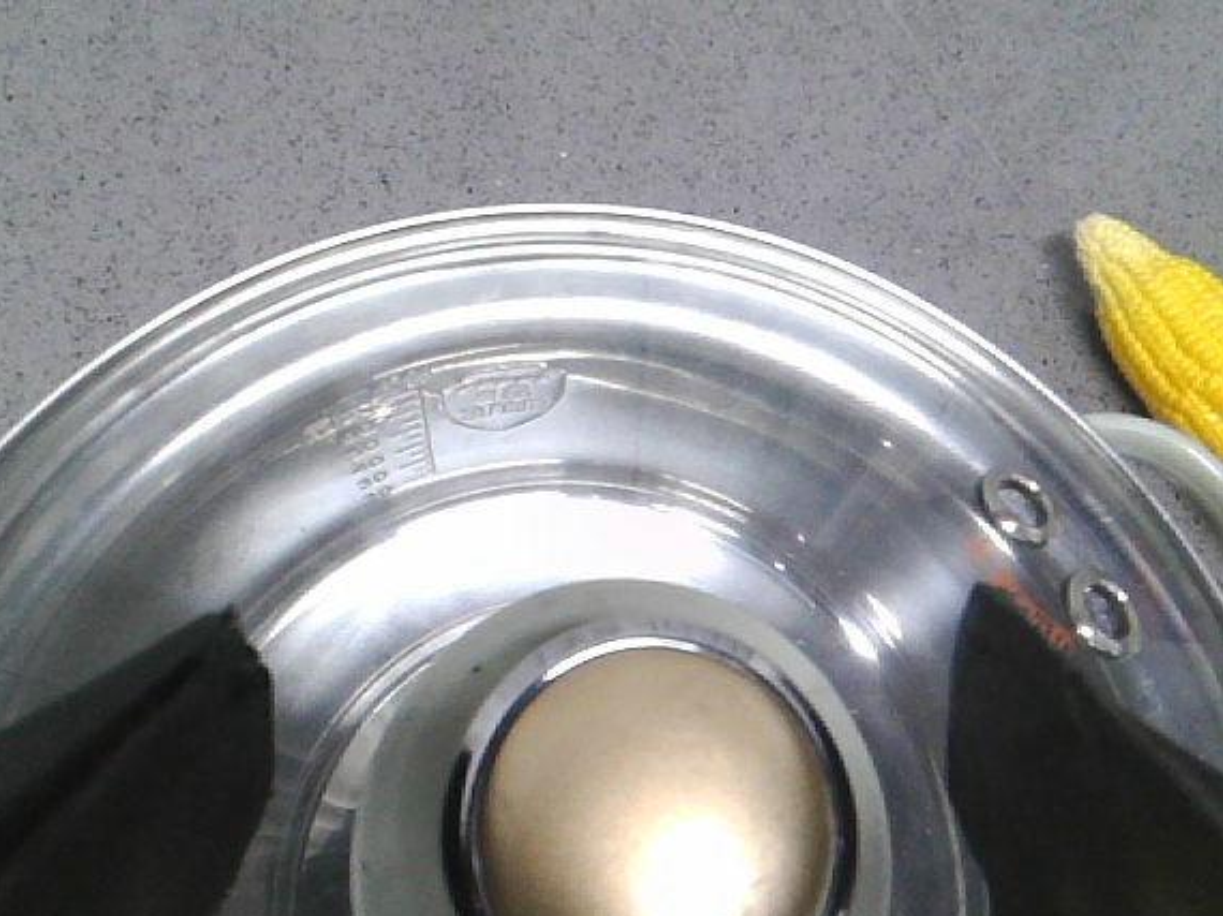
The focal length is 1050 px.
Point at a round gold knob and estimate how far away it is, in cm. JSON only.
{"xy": [657, 814], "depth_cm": 11.2}
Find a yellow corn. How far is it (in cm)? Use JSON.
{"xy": [1206, 363], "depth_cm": 34.3}
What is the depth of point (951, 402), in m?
0.206
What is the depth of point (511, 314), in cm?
20.9
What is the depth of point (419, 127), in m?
0.387
